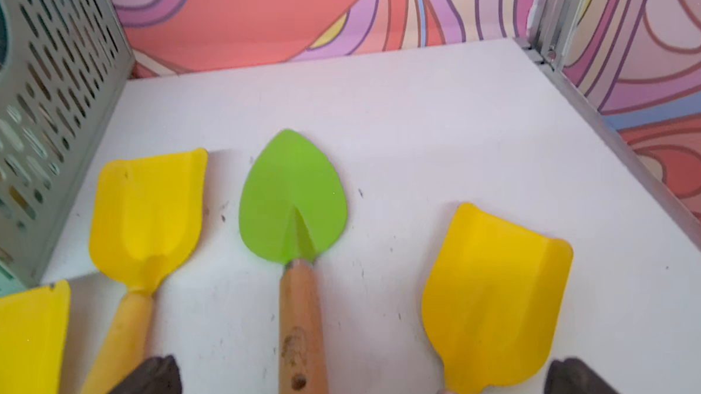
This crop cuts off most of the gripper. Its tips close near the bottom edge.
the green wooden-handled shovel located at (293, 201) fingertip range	7.5 inches
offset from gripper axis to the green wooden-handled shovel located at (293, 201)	left 2.2 inches, down 2.5 inches
